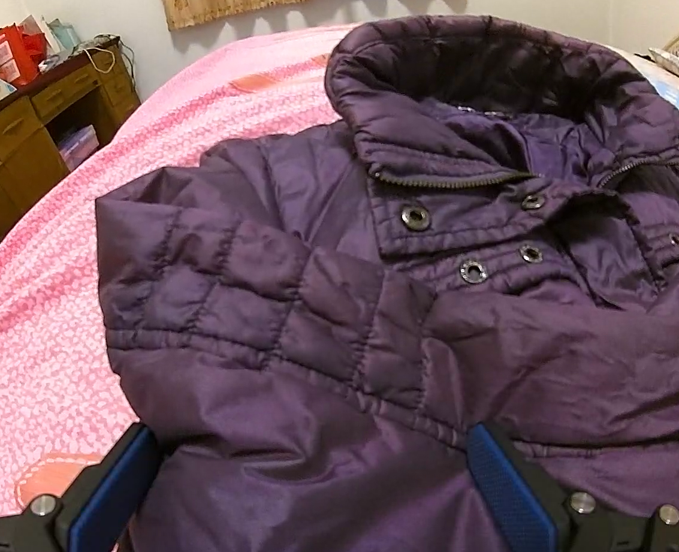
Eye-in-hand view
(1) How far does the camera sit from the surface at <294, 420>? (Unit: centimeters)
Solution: 8.7 centimeters.
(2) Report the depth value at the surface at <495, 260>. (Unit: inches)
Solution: 5.6 inches.
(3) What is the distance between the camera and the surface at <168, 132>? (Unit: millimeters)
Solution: 316 millimeters.
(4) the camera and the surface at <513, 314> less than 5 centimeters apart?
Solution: No.
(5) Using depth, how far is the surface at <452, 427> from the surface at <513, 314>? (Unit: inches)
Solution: 1.8 inches.
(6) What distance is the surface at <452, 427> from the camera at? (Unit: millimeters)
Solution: 101 millimeters.
